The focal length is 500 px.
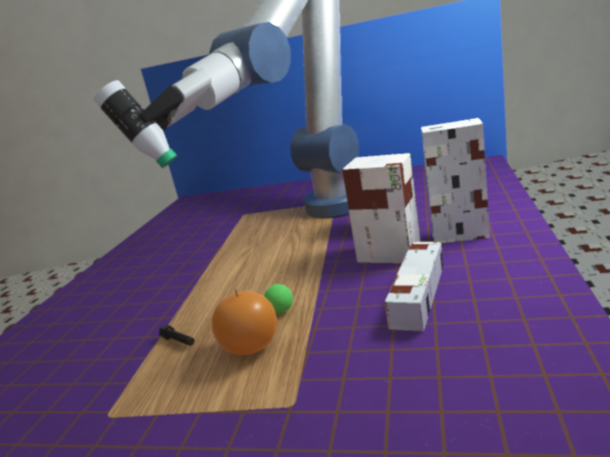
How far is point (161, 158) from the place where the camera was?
0.74 m

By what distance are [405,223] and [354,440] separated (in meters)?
0.38

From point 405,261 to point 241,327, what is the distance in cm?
25.8

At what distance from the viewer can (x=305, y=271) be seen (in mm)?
837

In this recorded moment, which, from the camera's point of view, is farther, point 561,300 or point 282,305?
point 282,305

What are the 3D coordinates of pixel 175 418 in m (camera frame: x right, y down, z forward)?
(-0.143, 0.211, 0.550)

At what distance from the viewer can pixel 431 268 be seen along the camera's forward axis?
0.68 metres

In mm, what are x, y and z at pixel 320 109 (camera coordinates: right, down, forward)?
(32, -242, 1017)

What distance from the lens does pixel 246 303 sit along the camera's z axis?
2.011 feet

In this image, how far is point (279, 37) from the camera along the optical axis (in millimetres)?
873

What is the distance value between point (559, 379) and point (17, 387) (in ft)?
2.19

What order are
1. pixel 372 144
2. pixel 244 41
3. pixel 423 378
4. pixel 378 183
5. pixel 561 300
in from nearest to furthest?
pixel 423 378, pixel 561 300, pixel 378 183, pixel 244 41, pixel 372 144

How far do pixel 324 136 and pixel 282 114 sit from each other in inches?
14.07

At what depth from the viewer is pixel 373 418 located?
19.51 inches

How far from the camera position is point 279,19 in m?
0.89

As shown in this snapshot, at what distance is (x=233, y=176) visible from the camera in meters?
1.43

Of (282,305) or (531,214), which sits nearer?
(282,305)
